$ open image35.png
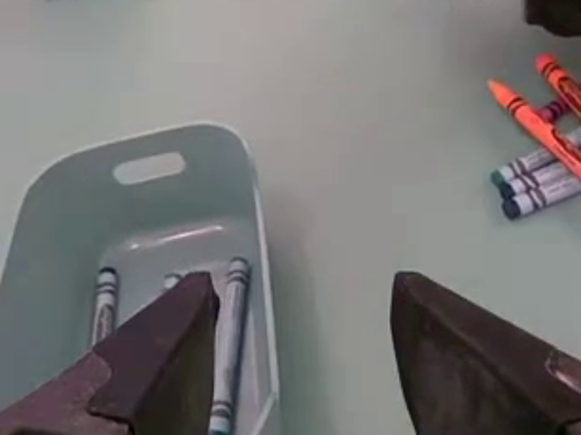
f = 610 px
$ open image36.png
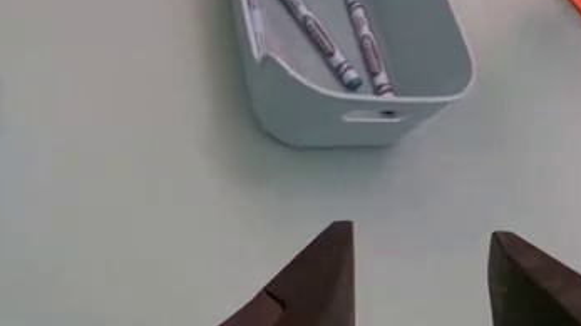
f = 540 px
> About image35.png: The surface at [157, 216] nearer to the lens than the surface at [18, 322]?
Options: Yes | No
No
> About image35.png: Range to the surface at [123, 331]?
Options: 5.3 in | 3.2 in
3.2 in
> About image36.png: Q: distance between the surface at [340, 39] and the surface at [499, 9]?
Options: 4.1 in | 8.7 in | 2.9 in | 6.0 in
6.0 in
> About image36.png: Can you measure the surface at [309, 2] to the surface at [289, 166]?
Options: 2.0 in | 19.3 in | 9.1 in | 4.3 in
4.3 in
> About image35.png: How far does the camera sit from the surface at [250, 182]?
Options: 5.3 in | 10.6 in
10.6 in
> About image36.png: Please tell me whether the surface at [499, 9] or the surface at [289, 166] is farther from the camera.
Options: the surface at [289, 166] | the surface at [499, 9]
the surface at [499, 9]
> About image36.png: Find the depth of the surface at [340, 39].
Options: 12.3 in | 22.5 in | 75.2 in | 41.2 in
12.3 in
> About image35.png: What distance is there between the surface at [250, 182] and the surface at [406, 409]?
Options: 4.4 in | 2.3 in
4.4 in
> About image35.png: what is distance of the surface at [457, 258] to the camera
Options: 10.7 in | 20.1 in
10.7 in
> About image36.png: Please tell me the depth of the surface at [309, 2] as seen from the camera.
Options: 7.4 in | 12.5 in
12.5 in
